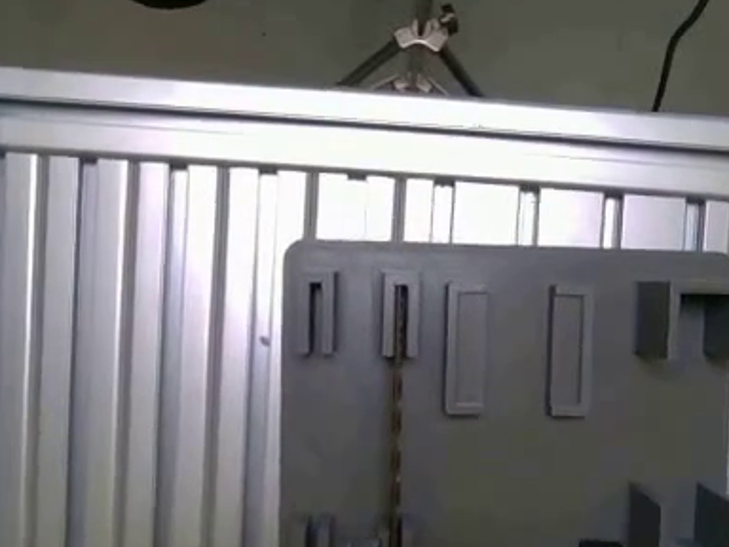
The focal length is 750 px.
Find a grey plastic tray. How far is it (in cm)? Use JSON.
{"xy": [566, 371], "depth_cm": 33.4}
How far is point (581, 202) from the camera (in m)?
0.345
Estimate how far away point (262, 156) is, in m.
0.334
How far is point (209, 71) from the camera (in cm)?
110.2
